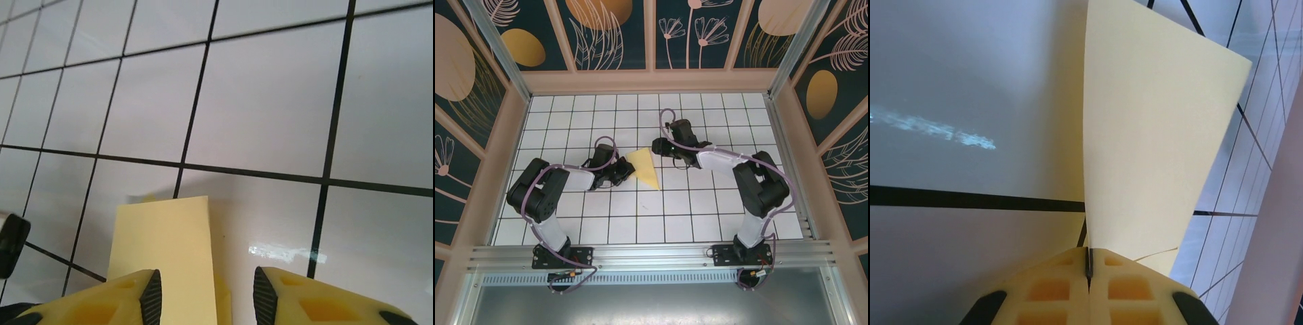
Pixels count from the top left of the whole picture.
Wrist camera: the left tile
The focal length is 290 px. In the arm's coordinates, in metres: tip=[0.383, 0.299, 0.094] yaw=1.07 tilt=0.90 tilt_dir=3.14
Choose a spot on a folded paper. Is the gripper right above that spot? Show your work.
Folded paper: pixel (166, 262)
Where the gripper would land: (283, 274)
Error right in the image ≈ -0.071 m
Error up in the image ≈ 0.008 m
Image right, in the arm's axes = (cos(yaw), sin(yaw)) = (cos(1.07), sin(1.07)) = (0.480, 0.877)
Image up, in the arm's axes = (-sin(yaw), cos(yaw)) = (-0.877, 0.480)
Move = error right × image right + error up × image up = -0.071 × (0.480, 0.877) + 0.008 × (-0.877, 0.480) = (-0.041, -0.058) m
Target = tip + move = (0.383, 0.299) + (-0.041, -0.058) = (0.342, 0.241) m
Distance to move = √((-0.041)² + (-0.058)²) = 0.071 m
Lined up (within 0.02 m)? 0.071 ≥ 0.02, so no
